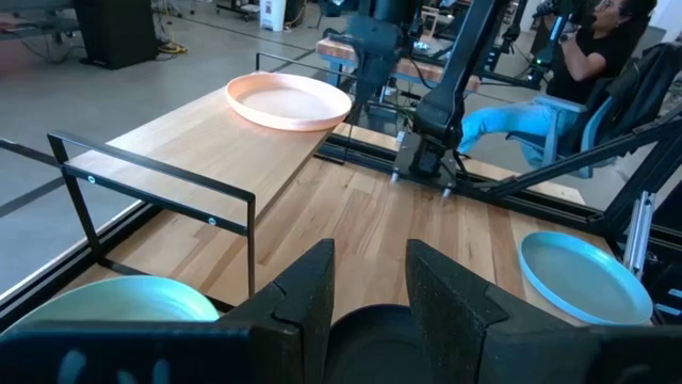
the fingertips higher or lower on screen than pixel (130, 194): Lower.
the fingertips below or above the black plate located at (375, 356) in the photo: Above.
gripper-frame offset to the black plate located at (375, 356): 0.024 m right, 0.237 m down, 0.195 m forward.
